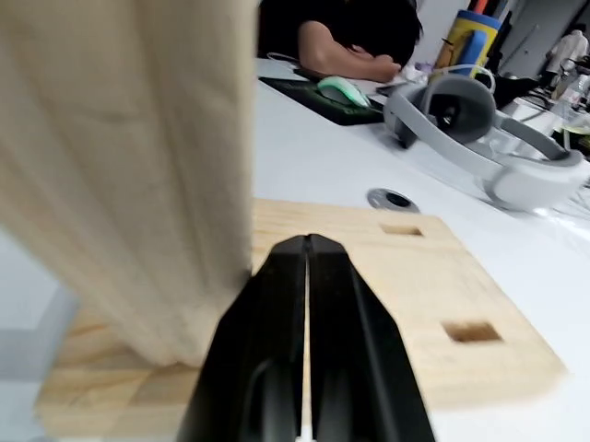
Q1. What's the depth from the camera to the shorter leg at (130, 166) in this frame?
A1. About 2.1 in from the camera.

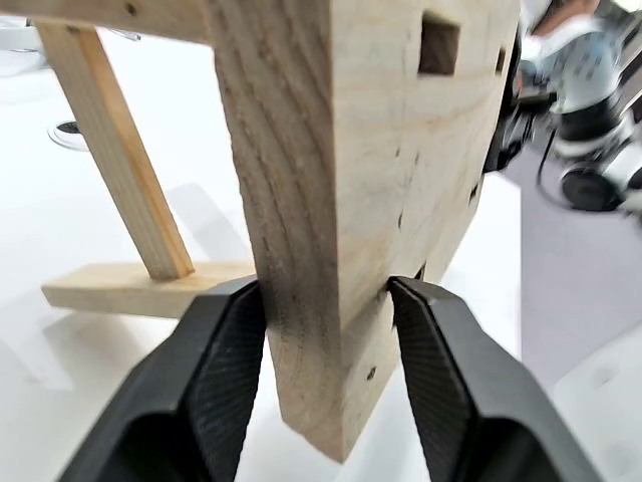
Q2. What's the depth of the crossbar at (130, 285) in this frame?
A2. About 6.5 in from the camera.

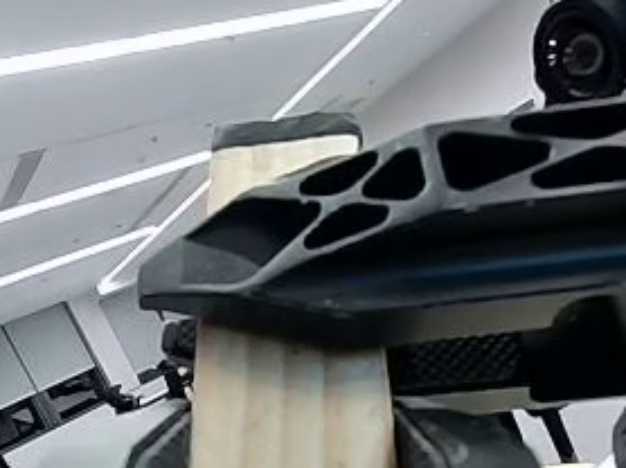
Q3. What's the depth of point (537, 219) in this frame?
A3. About 4.0 in from the camera.

